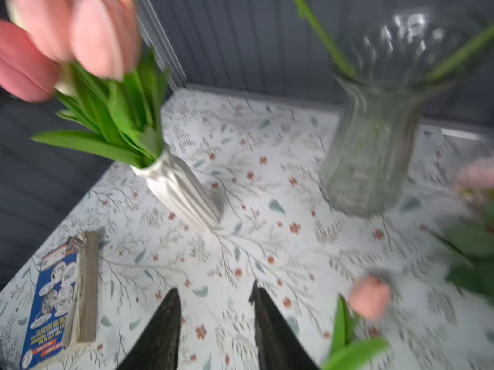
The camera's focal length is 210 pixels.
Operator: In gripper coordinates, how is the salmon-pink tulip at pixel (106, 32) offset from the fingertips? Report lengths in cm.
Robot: 5.6 cm left, 10.3 cm up and 5.7 cm forward to get there.
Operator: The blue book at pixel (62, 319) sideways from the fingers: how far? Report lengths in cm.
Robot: Should be 27.0 cm left.
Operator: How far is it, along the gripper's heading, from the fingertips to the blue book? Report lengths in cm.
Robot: 15.4 cm forward.
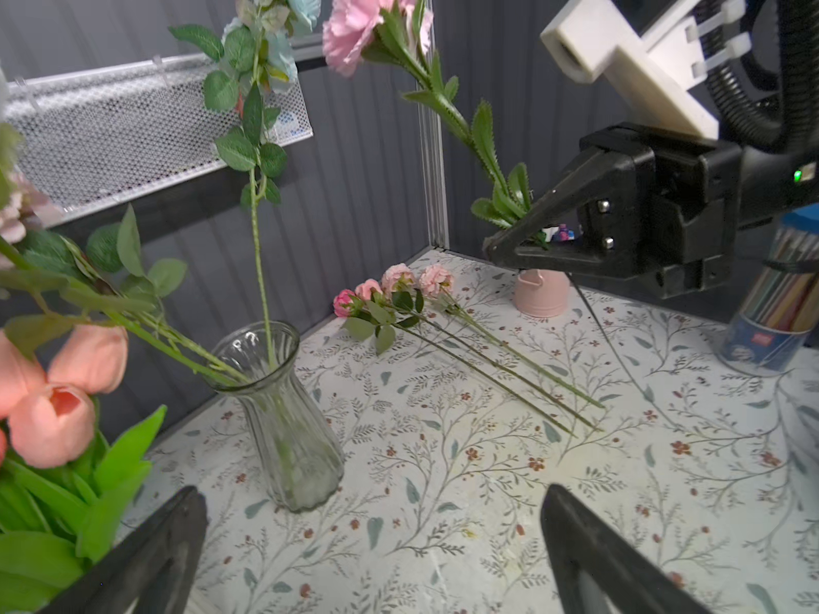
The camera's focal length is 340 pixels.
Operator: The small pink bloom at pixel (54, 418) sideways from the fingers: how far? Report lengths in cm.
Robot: Should be 15.6 cm left.
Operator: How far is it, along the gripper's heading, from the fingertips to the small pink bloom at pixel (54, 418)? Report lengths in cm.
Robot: 6.6 cm forward.
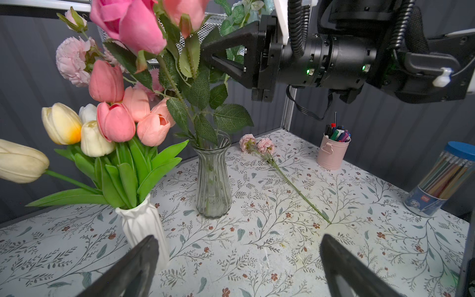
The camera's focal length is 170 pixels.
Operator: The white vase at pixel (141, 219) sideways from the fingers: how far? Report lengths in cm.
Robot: Should be 15.9 cm left.
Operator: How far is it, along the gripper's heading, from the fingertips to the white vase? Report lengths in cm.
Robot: 13.3 cm forward.
